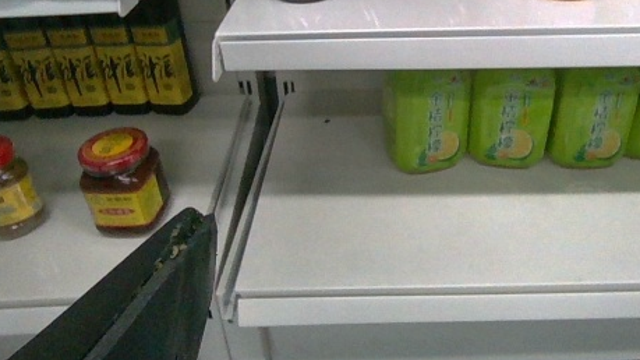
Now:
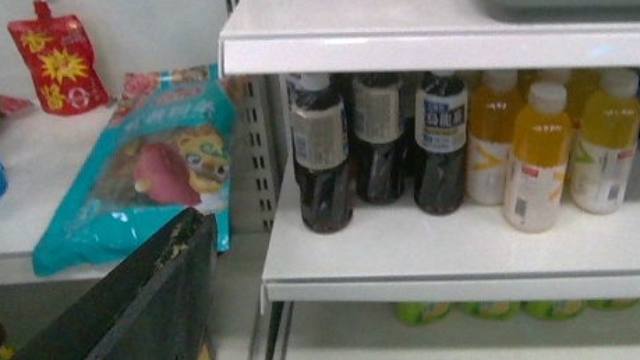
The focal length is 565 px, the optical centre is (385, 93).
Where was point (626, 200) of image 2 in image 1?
out of view
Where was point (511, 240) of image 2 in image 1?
[541, 7]
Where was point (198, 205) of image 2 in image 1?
out of view
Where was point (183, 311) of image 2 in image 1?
on the gripper
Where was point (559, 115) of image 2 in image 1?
out of view
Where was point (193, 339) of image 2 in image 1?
on the gripper
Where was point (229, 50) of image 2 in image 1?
out of view
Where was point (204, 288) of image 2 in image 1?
on the gripper
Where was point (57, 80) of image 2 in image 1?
out of view
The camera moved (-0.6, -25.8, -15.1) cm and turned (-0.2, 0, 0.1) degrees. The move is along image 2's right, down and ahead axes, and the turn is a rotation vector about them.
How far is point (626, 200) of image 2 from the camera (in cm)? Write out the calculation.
Match in image 1: out of view, so can't triangulate
Depth by eye ≈ 72.4 cm
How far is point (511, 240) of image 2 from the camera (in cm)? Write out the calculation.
Match in image 1: (541, 7)
Lens distortion: small
Corrected for the turn = (541, 7) rotated by (0.2, 0, -0.1) degrees = (541, 5)
Shift in y = 5 − 240 = -235 px
Pixels from centre = 5 − 93 = -88 px
Depth = (focal length × move down − pixels from centre × move ahead) ÷ shift = (565 × (-25.8) − (-88) × (-15.1)) ÷ (-235) = (-14577 − 1328.8) ÷ (-235) = -15905.8 ÷ (-235) = 67.7 cm
